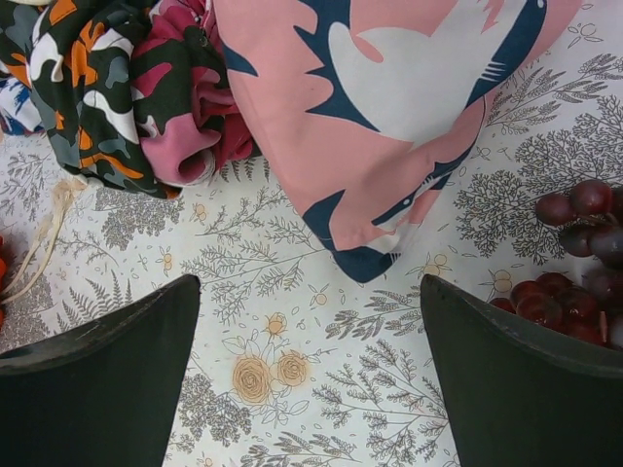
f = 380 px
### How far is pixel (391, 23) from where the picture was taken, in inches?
6.7 in

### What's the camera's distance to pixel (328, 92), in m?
0.190 m

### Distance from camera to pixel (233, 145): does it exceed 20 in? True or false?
False

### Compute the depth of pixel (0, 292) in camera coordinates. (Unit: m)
0.493 m

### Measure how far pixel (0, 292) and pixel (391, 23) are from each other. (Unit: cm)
57.5 cm

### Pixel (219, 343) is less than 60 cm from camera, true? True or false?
True

